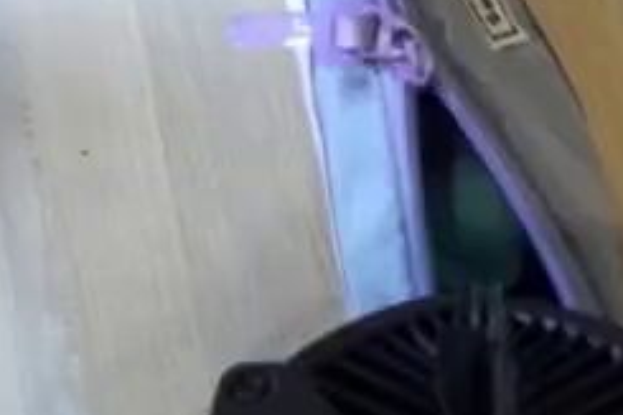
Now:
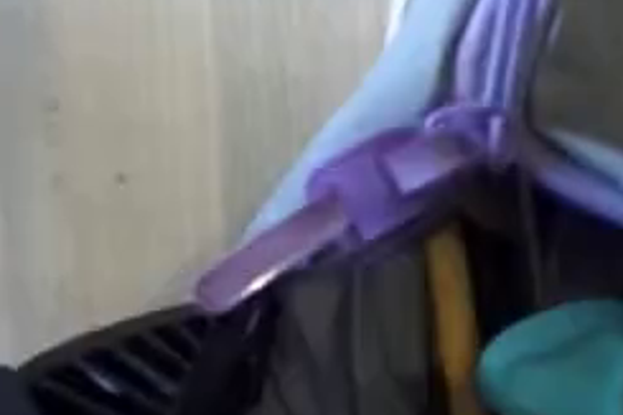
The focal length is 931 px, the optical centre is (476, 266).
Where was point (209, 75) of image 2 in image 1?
[143, 59]
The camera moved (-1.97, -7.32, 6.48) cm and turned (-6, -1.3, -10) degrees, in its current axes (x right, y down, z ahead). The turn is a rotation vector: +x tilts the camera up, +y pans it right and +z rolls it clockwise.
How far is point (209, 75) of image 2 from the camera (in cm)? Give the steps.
Same point in image 1: (143, 59)
Lens distortion: small
Without the rotation = (143, 59) rotated by (6, 1.3, 10) degrees = (207, -99)
Shift in y = -99 - 75 = -174 px
Pixels from centre = -99 - 266 = -365 px
Depth = (focal length * move down - pixels from centre * move ahead) / shift = (931 * (-7.32) - (-365) * 6.48) / (-174) = (-6814.92 - (-2365.2)) / (-174) = -4449.72 / (-174) = 25.6 cm
